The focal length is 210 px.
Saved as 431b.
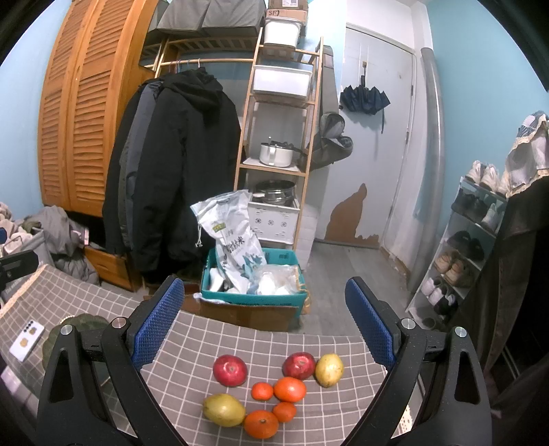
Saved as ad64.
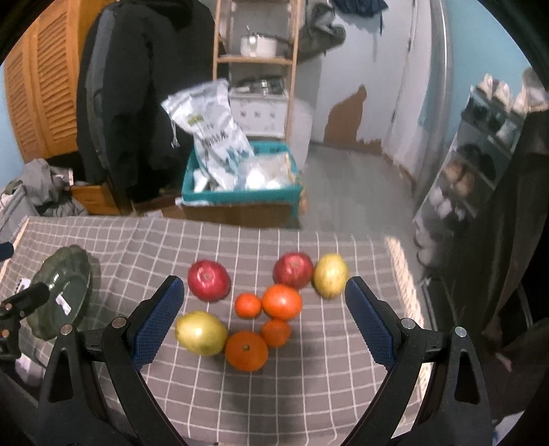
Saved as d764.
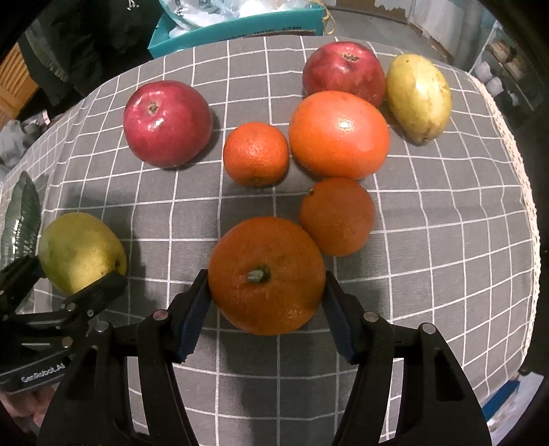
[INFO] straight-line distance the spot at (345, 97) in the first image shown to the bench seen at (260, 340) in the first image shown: 1612 millimeters
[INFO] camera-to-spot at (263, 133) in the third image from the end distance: 1062 millimeters
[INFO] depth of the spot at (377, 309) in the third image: 113 millimeters
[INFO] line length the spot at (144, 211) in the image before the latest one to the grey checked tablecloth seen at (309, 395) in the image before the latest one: 872 millimeters
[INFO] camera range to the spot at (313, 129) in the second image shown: 1549 millimeters
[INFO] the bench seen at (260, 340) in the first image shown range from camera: 451 millimeters
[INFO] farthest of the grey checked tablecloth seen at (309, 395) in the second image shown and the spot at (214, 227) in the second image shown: the spot at (214, 227) in the second image shown
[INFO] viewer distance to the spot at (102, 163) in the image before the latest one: 587 millimeters
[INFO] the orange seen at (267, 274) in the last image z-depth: 75 millimeters
